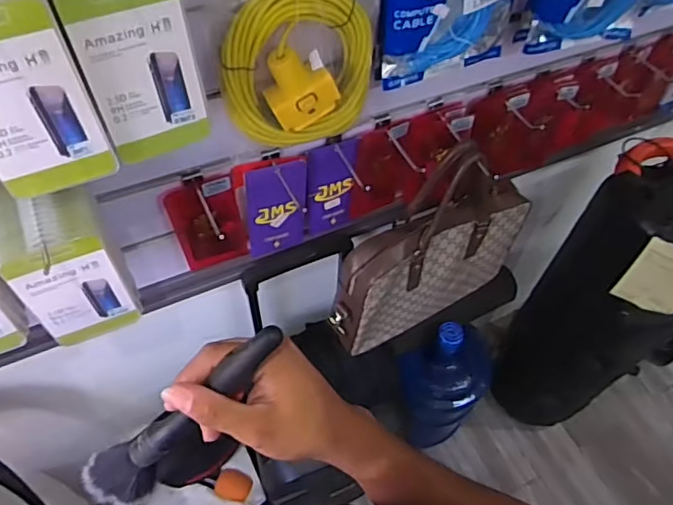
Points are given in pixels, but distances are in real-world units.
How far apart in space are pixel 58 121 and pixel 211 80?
0.18 m

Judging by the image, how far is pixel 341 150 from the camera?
73.7 cm

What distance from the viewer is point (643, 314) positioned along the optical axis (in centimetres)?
97.8

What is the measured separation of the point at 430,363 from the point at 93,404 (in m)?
0.70

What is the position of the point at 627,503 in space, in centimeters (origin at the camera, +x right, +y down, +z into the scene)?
(75.5, 64.9, 140.2)

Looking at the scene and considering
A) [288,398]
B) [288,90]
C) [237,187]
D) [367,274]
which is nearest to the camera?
[288,398]

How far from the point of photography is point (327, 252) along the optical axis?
35.67 inches

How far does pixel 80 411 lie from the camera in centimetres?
97.3

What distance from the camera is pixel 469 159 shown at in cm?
73.4

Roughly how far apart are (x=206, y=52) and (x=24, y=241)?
0.24m

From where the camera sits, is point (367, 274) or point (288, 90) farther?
point (367, 274)

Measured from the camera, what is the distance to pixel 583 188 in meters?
1.15

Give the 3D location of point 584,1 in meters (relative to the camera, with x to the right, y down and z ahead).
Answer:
(0.299, -0.302, 0.655)

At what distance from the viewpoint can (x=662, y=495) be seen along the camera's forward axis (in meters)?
1.42

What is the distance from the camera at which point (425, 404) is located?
4.131ft

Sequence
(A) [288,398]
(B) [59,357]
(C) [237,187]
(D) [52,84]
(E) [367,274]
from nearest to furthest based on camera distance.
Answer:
1. (A) [288,398]
2. (D) [52,84]
3. (C) [237,187]
4. (E) [367,274]
5. (B) [59,357]

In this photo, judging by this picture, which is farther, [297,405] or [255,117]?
[255,117]

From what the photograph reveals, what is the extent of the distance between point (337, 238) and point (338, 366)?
0.31 meters

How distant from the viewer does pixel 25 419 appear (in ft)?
3.06

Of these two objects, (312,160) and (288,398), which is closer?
(288,398)

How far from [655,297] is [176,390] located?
34.15 inches

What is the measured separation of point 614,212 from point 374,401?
1.838 ft

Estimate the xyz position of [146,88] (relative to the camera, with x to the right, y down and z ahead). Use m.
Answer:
(-0.162, -0.140, 0.476)
